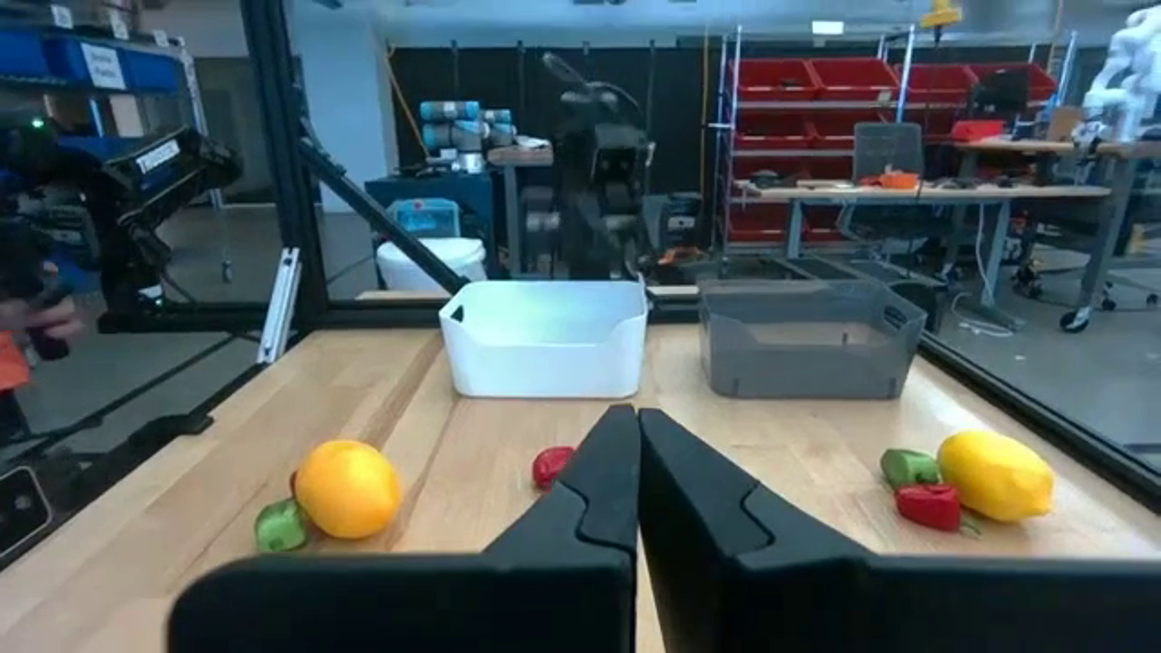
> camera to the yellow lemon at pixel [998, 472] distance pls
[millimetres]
364 mm
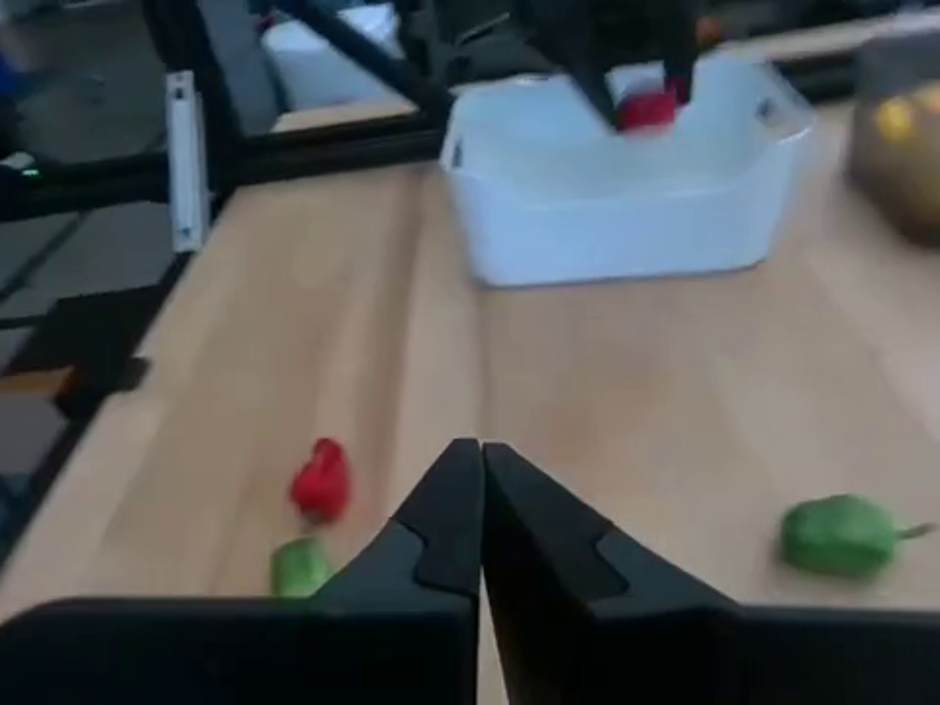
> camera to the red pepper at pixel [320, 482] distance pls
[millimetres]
276 mm
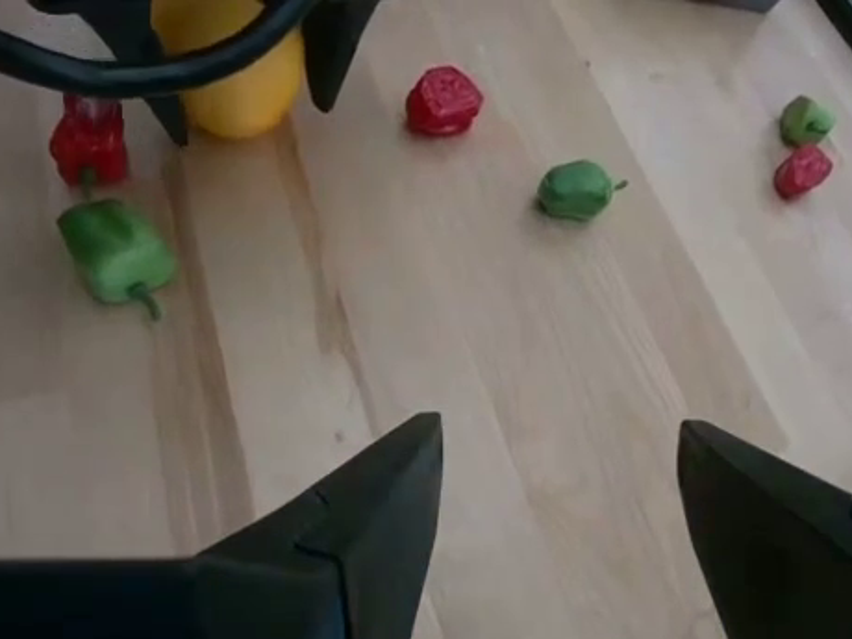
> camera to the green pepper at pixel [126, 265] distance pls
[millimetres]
199 mm
